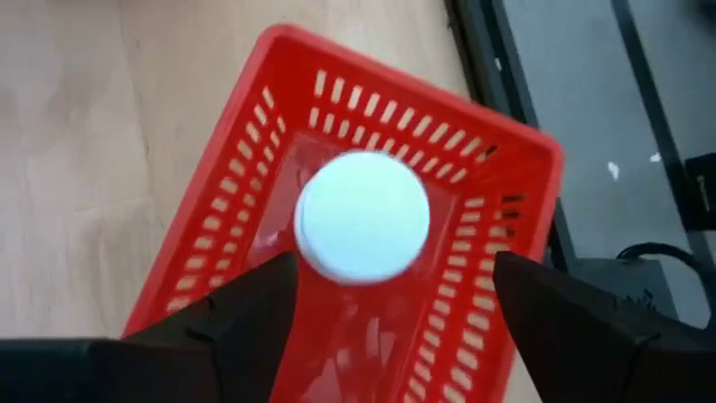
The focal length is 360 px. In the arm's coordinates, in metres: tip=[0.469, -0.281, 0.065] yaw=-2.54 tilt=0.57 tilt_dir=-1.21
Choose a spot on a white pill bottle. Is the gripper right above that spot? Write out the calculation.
White pill bottle: at (363, 218)
Spot straight below the gripper: (395, 265)
Error right in the picture ≈ -0.011 m
Error up in the picture ≈ 0.012 m
Picture right, in the arm's axes = (cos(yaw), sin(yaw)) = (cos(-2.54), sin(-2.54)) = (-0.824, -0.566)
Picture up, in the arm's axes = (-sin(yaw), cos(yaw)) = (0.566, -0.824)
Move = error right · picture right + error up · picture up = -0.011 · (-0.824, -0.566) + 0.012 · (0.566, -0.824) = (0.016, -0.004) m
Goal = tip + move = (0.469, -0.281) + (0.016, -0.004) = (0.485, -0.285) m
Length of the move = √(0.016² + (-0.004)²) = 0.016 m
Lined up (within 0.02 m)? 0.016 < 0.02, so yes
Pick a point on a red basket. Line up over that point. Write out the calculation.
Red basket: at (491, 157)
Spot straight below the gripper: (395, 265)
Error right in the picture ≈ 0.043 m
Error up in the picture ≈ 0.042 m
Picture right, in the arm's axes = (cos(yaw), sin(yaw)) = (cos(-2.54), sin(-2.54)) = (-0.824, -0.566)
Picture up, in the arm's axes = (-sin(yaw), cos(yaw)) = (0.566, -0.824)
Move = error right · picture right + error up · picture up = 0.043 · (-0.824, -0.566) + 0.042 · (0.566, -0.824) = (-0.012, -0.059) m
Goal = tip + move = (0.469, -0.281) + (-0.012, -0.059) = (0.457, -0.340) m
Length of the move = √((-0.012)² + (-0.059)²) = 0.060 m
Lined up to begin with (within 0.02 m)? 0.060 ≥ 0.02, so no
